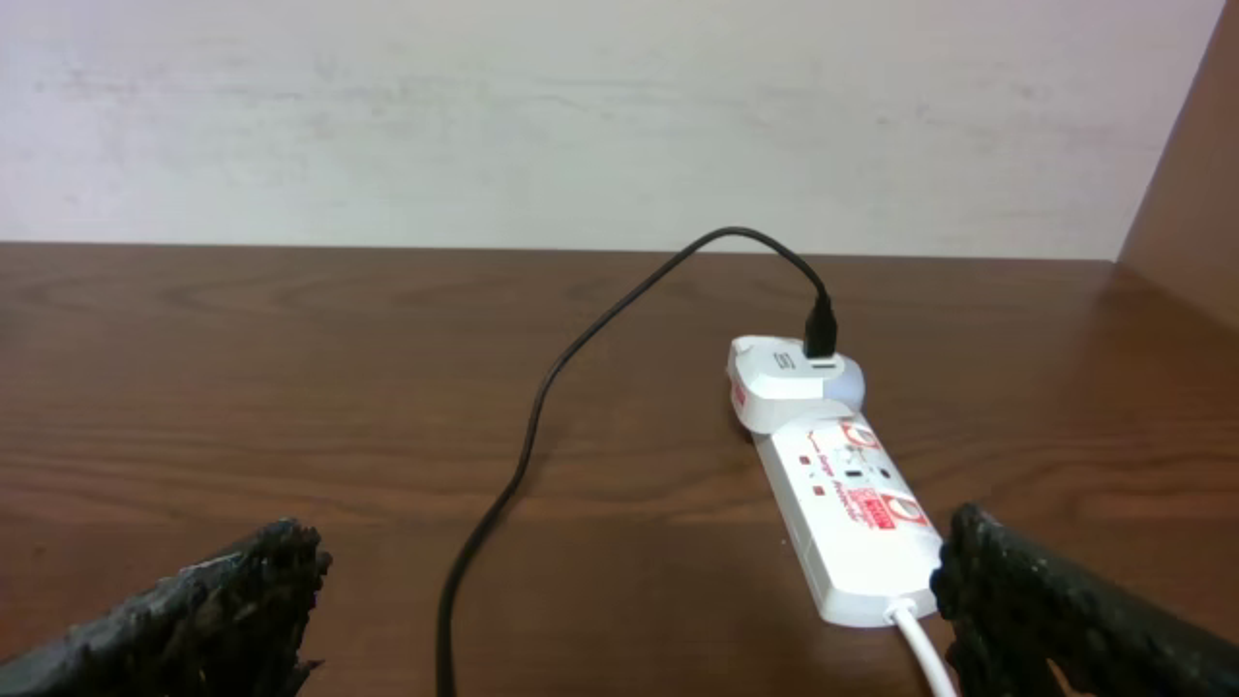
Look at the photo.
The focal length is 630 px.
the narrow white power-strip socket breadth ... 65 mm
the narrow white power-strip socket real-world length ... 148 mm
